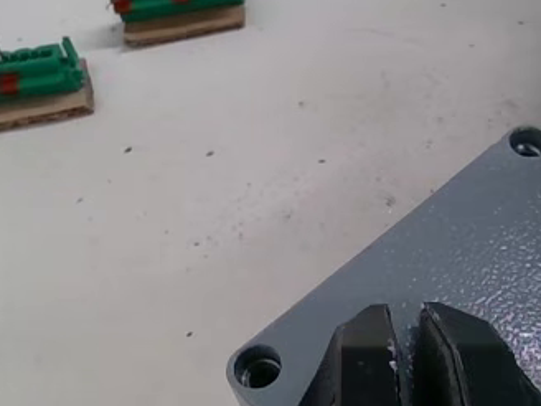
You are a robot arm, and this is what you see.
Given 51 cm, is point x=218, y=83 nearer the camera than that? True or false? true
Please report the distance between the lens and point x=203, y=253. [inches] 7.1 in
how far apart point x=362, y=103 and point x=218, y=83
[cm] 4.9 cm
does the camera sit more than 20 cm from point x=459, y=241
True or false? false
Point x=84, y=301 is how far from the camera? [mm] 177 mm
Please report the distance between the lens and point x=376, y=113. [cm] 20.5 cm
